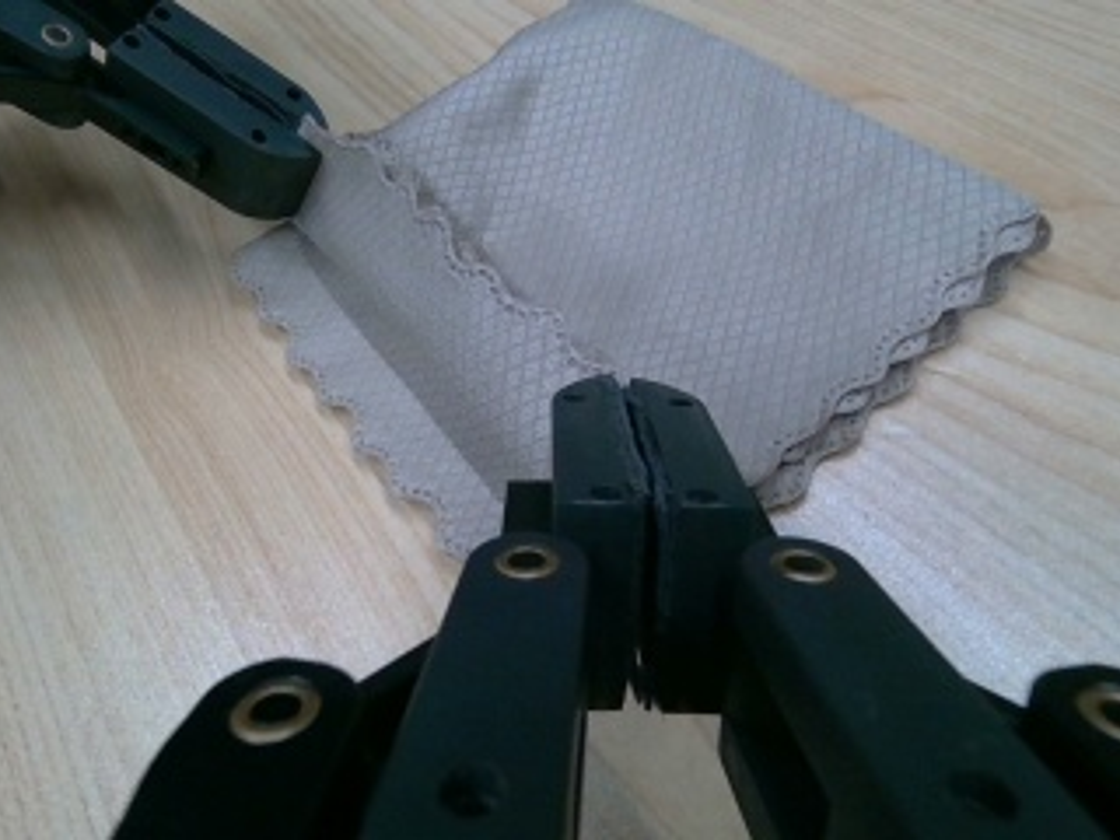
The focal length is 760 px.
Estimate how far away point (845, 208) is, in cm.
13.4
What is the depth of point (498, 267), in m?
0.15
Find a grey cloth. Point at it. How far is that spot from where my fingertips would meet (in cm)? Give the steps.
Where the fingertips would meet: at (619, 464), depth: about 11.2 cm
Grey cloth: at (628, 215), depth: about 15.2 cm
Forward = object depth - fingertip depth = 15.2 - 11.2 = 4.0 cm
Right of the fingertips: about 0.5 cm
Down from the fingertips: about -4.7 cm
Distance = sqrt(forward^2 + right^2 + down^2) = sqrt(4.0^2 + 0.5^2 + (-4.7)^2) = 6.2 cm
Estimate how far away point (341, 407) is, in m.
0.15
